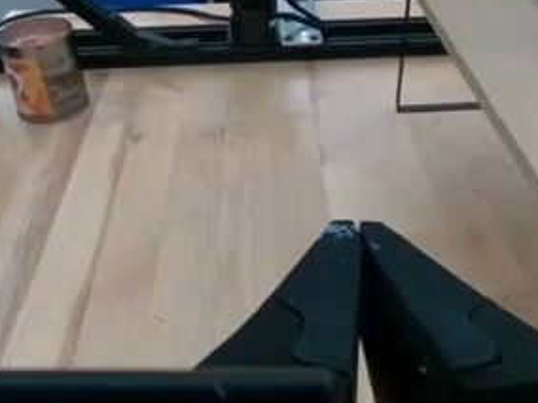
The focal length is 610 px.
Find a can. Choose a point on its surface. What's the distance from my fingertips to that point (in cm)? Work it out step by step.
Where the fingertips would meet: at (353, 246), depth ≈ 10.9 cm
Can: at (44, 70), depth ≈ 62.0 cm
Ahead = object depth - fingertip depth = 62.0 - 10.9 = 51.1 cm
Right of the fingertips ≈ -26.4 cm
Down from the fingertips ≈ -9.1 cm
Distance = sqrt(ahead^2 + right^2 + down^2) = sqrt(51.1^2 + (-26.4)^2 + (-9.1)^2) = 58.2 cm
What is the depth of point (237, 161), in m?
0.59
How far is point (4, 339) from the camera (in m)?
0.42
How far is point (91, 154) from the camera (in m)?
0.60
